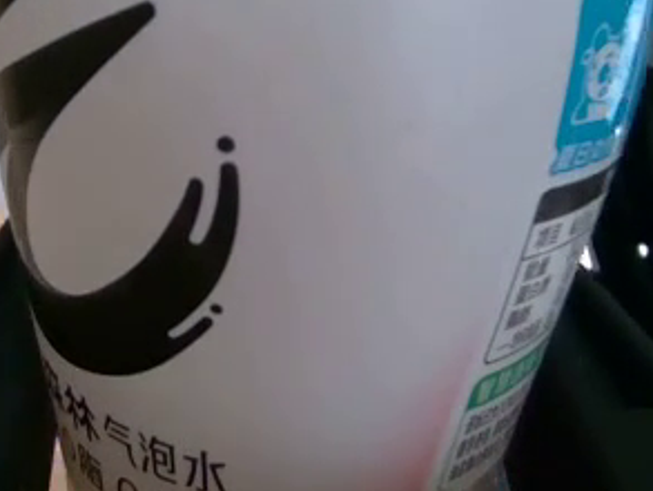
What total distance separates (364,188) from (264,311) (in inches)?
0.58

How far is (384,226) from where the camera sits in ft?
0.209

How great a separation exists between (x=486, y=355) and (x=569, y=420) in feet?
0.061

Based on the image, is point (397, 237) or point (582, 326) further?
point (582, 326)

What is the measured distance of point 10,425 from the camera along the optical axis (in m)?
0.078

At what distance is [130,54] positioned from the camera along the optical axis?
59mm

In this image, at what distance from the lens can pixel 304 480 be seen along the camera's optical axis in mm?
76

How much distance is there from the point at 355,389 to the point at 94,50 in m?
0.039

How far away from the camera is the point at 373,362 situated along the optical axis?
70 millimetres

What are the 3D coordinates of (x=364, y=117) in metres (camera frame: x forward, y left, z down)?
(0.059, -0.003, -0.010)

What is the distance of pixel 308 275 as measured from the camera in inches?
2.56

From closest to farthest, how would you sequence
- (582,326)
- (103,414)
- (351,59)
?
(351,59), (103,414), (582,326)

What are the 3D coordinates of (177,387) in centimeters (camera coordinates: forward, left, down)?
(7.2, 1.5, 1.4)

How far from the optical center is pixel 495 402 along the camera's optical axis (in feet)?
0.264

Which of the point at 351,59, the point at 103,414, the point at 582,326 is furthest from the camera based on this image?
the point at 582,326

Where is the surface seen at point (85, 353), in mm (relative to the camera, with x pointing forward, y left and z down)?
(75, 25, 11)

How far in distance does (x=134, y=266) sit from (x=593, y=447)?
0.051m

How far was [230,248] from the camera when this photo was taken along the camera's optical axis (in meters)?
0.064

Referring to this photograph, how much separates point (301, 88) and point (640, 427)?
0.054 m

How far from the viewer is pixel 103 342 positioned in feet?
0.239

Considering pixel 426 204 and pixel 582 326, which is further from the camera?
pixel 582 326

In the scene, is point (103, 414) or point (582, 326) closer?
point (103, 414)
